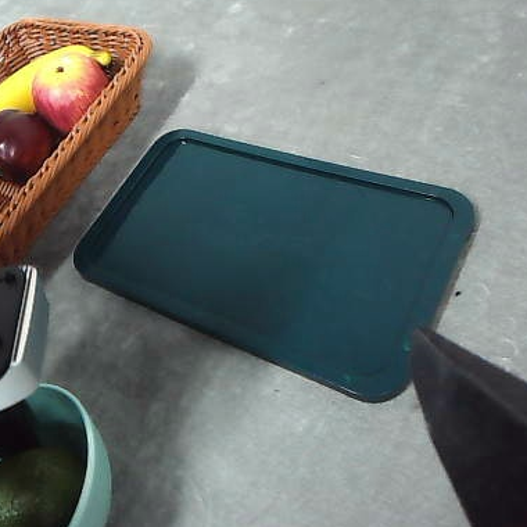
For the fingers to line up with the red apple @ (68, 83), the hand should shift 96 millimeters to the left.
To be level with the red apple @ (68, 83), the gripper must still advance 433 millimeters.
